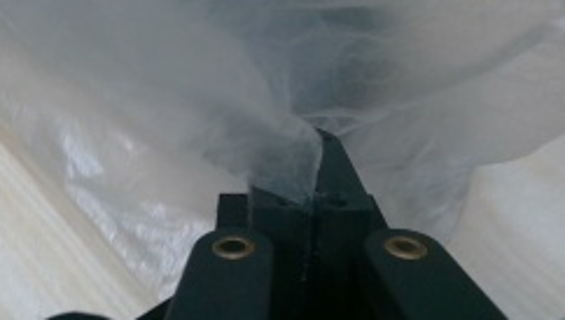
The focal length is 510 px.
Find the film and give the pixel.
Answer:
(276, 145)

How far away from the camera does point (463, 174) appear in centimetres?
18.0

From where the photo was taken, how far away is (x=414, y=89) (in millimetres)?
188

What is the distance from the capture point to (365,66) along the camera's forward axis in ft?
0.627

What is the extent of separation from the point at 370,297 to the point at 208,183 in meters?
0.113

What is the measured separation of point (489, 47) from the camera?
19.1 cm

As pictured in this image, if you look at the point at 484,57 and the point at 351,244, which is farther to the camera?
the point at 484,57

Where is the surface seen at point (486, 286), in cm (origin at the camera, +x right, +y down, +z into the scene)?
(6.5, 4.0, 17.0)

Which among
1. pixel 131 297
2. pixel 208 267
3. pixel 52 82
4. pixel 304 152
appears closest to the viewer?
pixel 208 267

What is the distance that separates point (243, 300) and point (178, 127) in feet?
0.418

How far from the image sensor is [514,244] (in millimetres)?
173

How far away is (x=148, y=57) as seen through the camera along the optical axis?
7.68 inches

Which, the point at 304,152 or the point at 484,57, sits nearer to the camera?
the point at 304,152

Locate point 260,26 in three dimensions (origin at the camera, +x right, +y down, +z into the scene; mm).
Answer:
(-9, -53, 198)

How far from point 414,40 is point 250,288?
5.96 inches

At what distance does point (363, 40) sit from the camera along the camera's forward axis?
0.638ft

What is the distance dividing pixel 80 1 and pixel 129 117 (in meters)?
0.061

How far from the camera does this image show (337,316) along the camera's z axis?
8.3cm
